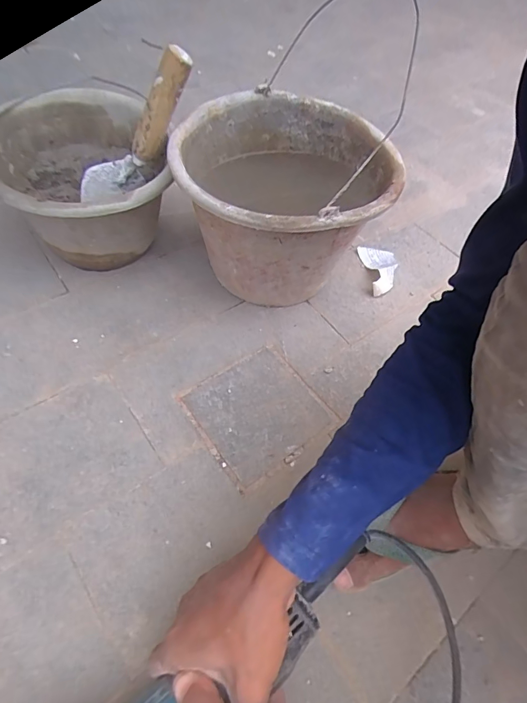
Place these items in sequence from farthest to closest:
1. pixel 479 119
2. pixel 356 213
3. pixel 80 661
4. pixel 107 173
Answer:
pixel 479 119 → pixel 107 173 → pixel 356 213 → pixel 80 661

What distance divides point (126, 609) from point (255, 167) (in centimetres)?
58.9

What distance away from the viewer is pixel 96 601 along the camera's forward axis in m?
0.369

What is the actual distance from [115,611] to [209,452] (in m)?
0.174

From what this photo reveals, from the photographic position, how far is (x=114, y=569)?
0.386 meters

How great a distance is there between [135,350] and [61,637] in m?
0.311

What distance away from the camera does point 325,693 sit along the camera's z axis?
1.148 ft

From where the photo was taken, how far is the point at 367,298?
0.630 m

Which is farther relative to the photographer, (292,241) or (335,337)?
(335,337)

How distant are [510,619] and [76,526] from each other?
0.457m

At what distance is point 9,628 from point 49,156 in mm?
589

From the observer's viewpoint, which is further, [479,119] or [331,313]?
[479,119]

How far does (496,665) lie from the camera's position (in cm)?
37.7

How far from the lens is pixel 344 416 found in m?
0.510

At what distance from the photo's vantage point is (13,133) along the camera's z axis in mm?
534

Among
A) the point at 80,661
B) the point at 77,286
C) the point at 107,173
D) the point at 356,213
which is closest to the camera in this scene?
the point at 80,661

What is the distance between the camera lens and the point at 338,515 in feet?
0.883

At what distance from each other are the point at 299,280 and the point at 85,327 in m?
0.303

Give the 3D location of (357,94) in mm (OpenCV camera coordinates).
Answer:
(263, -717, 1093)

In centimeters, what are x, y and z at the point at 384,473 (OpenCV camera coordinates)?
(8.5, 8.5, 27.3)

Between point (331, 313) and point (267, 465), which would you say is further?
point (331, 313)

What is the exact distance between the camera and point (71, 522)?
403mm

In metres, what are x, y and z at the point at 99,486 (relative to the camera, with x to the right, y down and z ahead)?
(-0.178, 0.147, 0.425)
